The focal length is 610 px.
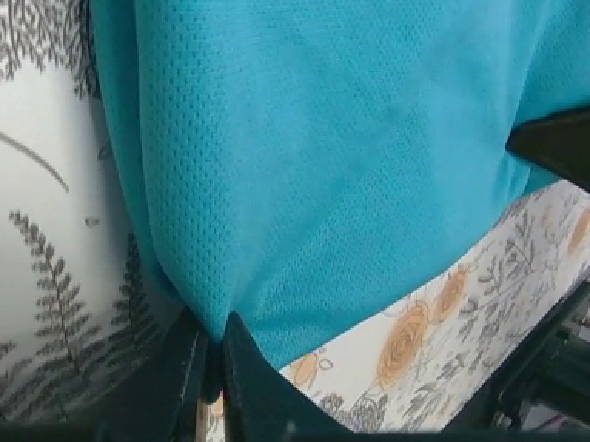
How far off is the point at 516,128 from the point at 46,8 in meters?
0.210

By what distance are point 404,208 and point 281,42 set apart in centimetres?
8.4

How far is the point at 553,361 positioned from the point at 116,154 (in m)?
0.462

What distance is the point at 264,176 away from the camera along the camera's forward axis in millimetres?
146

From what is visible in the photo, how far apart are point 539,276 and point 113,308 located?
1.180ft

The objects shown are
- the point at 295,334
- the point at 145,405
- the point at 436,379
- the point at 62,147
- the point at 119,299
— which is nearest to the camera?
the point at 145,405

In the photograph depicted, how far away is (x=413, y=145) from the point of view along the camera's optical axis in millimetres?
198

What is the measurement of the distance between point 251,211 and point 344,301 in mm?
59

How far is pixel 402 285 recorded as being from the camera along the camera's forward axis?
0.215 meters

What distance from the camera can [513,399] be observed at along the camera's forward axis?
0.465 m

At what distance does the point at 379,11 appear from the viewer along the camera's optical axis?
6.44 inches

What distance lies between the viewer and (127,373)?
0.454ft

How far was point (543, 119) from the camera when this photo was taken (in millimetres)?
259

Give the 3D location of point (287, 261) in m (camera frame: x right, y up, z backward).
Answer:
(-0.002, -0.011, -0.164)

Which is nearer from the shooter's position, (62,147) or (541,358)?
(62,147)

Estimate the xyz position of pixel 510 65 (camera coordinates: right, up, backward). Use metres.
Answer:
(0.078, 0.056, -0.234)

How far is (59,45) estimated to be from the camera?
0.099m

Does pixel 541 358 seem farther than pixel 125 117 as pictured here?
Yes

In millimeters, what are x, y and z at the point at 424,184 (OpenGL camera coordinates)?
(43, 12, -209)

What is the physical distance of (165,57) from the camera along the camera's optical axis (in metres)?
0.106

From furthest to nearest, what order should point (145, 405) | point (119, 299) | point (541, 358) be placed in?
point (541, 358), point (119, 299), point (145, 405)

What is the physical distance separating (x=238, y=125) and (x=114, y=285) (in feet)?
0.142

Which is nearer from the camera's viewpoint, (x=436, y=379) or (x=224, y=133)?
(x=224, y=133)
